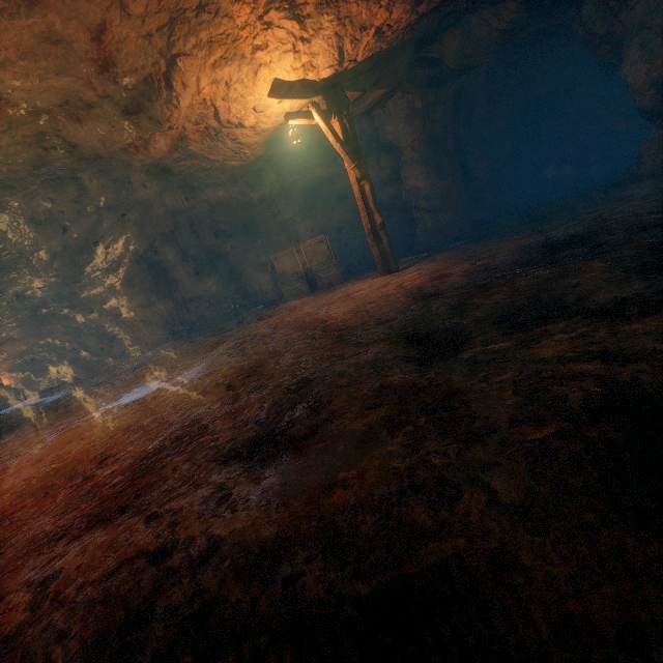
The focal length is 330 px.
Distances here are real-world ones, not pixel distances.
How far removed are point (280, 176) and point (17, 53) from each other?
9.57 m

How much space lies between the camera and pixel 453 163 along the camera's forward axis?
11.8m

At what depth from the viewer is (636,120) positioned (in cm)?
1335

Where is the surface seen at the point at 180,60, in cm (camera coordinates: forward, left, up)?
(580, 264, 474)

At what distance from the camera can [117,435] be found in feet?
11.9

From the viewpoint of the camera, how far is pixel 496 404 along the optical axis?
1.76m

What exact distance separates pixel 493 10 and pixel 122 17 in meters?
8.09

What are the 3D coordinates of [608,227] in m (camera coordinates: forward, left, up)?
(4.79, -4.00, 1.50)

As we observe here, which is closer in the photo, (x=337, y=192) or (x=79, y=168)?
(x=79, y=168)

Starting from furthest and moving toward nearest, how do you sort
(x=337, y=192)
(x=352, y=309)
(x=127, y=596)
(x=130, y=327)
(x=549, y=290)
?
(x=337, y=192)
(x=130, y=327)
(x=352, y=309)
(x=549, y=290)
(x=127, y=596)

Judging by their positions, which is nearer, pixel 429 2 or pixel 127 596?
pixel 127 596

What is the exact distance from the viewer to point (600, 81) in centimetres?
1335

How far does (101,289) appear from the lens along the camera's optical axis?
14156mm

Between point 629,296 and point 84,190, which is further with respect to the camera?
point 84,190

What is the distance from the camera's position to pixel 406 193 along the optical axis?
11.9 meters

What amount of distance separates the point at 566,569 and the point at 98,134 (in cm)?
896

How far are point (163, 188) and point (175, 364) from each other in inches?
305

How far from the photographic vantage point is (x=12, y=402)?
11.9 meters

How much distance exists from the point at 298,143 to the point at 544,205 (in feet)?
24.1

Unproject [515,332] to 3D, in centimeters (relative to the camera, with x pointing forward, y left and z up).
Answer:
(258, -143, 0)

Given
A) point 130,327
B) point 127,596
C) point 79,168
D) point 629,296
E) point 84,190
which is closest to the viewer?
point 127,596

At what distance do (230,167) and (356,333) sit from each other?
8.34 meters

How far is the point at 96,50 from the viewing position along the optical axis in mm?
5188
